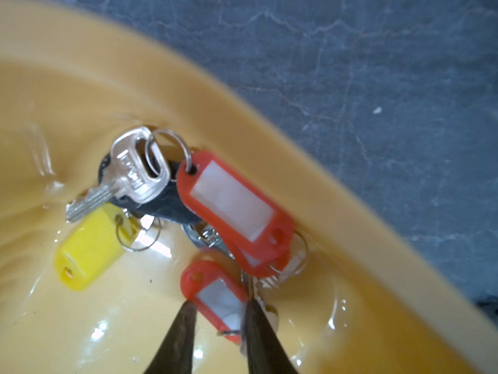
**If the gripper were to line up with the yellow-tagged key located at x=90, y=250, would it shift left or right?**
left

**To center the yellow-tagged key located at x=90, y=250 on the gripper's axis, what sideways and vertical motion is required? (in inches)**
2.2 to the left, then 1.0 up

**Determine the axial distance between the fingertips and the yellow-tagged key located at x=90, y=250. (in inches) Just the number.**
0.2

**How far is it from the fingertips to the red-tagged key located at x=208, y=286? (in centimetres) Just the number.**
1.1

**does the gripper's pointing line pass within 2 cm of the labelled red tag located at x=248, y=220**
no

